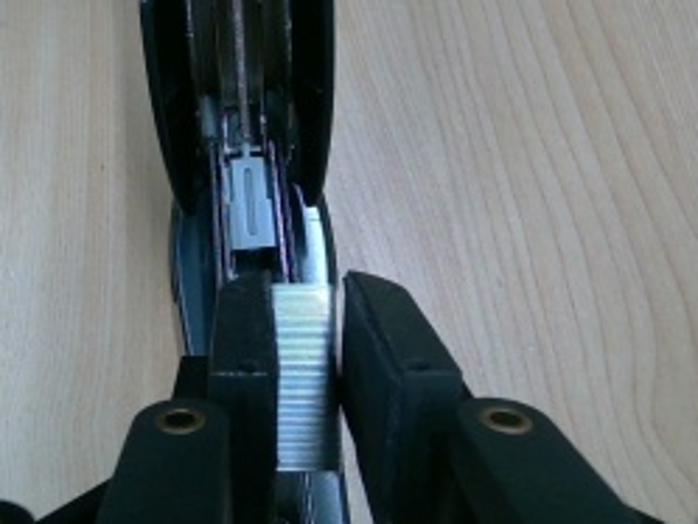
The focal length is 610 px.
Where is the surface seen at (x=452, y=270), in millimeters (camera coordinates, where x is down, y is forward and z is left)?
(3, 214, -34)

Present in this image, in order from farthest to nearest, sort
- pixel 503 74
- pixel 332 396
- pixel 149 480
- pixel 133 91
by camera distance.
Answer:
pixel 503 74
pixel 133 91
pixel 332 396
pixel 149 480

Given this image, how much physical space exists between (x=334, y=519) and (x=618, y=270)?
0.129m

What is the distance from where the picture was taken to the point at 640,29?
0.268 m

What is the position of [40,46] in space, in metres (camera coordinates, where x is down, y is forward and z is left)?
(-0.087, 0.232, 0.124)

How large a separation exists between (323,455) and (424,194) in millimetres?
142

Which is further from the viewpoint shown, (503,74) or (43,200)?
(503,74)

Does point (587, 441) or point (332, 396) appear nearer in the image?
point (332, 396)

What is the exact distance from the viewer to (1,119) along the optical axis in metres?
0.216

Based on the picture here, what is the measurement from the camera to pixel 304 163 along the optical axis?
0.176m

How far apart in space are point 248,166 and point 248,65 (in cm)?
2.8

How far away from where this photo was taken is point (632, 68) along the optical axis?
0.260m

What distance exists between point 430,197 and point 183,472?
17.7cm

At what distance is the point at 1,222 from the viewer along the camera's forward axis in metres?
0.199

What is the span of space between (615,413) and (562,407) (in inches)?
0.64

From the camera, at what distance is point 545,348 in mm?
207

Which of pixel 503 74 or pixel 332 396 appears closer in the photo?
pixel 332 396

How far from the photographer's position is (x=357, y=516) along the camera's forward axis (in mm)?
177

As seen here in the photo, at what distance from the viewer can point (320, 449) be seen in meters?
0.097

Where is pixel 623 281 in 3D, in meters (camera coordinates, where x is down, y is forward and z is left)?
(0.007, 0.220, -0.091)

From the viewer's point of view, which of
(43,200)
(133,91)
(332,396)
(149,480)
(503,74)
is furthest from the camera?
(503,74)

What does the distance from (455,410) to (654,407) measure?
0.508ft

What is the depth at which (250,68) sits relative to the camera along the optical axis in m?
0.170
